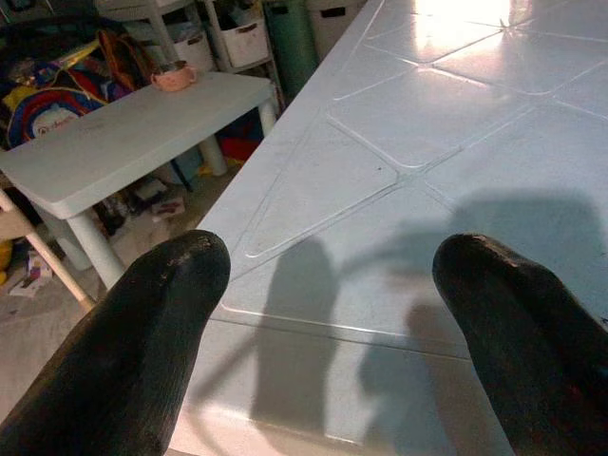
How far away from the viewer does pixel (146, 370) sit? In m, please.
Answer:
About 0.062 meters from the camera.
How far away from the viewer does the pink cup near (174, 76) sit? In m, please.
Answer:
About 1.099 meters from the camera.
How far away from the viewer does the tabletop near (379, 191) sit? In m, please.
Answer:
About 0.189 meters from the camera.
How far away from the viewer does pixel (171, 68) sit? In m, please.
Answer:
About 1.119 meters from the camera.
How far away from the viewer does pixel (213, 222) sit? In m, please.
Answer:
About 0.190 meters from the camera.
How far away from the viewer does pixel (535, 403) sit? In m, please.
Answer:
About 0.066 meters from the camera.
